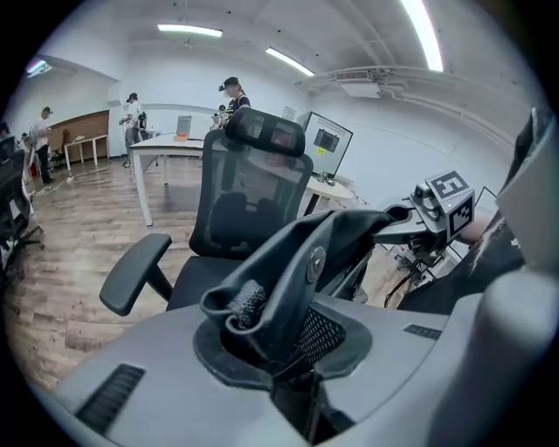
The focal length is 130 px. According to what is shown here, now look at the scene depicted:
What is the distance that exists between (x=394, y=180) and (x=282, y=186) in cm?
289.1

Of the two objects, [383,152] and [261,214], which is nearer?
[261,214]

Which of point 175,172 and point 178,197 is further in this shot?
point 175,172

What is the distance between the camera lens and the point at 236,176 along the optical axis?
1.750 feet

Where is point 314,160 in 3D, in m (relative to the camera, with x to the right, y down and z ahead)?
(0.294, -0.529, 1.034)

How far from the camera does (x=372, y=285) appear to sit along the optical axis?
1273 mm

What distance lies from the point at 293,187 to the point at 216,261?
0.49m

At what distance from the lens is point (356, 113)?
257.9 cm

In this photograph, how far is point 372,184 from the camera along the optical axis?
253.7cm

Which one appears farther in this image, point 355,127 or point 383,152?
point 355,127

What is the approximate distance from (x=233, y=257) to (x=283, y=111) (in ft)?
15.83

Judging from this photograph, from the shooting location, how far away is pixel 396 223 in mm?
178

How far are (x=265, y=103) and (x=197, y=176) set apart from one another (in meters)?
3.10

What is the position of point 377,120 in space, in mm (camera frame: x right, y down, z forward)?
(2303, -2426, 2197)

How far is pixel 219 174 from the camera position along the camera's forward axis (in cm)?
50.8

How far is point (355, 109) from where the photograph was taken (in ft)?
8.43

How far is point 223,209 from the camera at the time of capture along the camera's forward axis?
1.729 ft

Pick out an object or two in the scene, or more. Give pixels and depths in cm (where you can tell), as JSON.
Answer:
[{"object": "white table", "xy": [175, 149], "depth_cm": 77.9}, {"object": "rivet", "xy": [315, 264]}]
